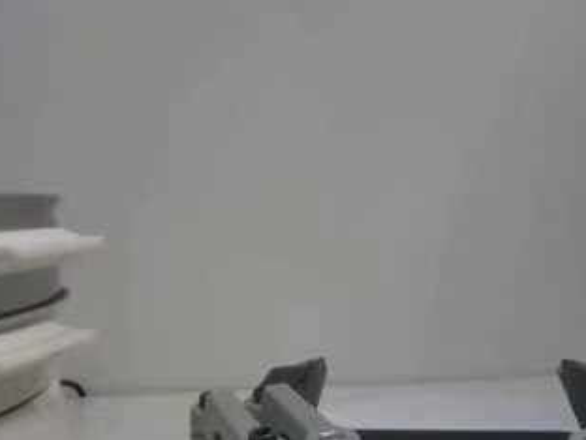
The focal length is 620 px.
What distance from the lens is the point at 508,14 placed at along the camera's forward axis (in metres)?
0.652

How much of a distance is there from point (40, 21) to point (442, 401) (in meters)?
0.603

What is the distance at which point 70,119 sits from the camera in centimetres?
75.7

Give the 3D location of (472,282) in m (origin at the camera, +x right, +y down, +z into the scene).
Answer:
(0.202, 0.071, 0.678)

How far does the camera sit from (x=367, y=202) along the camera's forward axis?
69.4 centimetres

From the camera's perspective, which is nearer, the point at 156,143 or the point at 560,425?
the point at 560,425

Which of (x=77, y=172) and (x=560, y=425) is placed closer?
(x=560, y=425)

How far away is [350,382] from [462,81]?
36.1 cm

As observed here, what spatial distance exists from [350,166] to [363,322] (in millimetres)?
176

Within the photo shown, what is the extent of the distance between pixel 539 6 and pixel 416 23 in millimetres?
137

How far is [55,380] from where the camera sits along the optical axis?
0.480 metres

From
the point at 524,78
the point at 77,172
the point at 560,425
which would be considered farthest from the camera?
the point at 77,172

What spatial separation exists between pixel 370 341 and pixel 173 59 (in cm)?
38.3

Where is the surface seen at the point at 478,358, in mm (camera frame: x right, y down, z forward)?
(210, 158, 682)

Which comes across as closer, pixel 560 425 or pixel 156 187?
pixel 560 425

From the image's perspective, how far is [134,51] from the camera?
73.8cm

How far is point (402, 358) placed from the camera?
27.45 inches

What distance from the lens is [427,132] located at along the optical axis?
677 mm

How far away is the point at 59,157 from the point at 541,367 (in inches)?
23.47

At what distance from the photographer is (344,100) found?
69.1 cm

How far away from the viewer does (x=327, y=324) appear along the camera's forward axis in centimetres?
71.0

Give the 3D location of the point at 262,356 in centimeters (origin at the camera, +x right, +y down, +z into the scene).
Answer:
(-3.2, 15.5, 72.6)

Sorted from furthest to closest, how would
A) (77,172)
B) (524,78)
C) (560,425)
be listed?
(77,172), (524,78), (560,425)
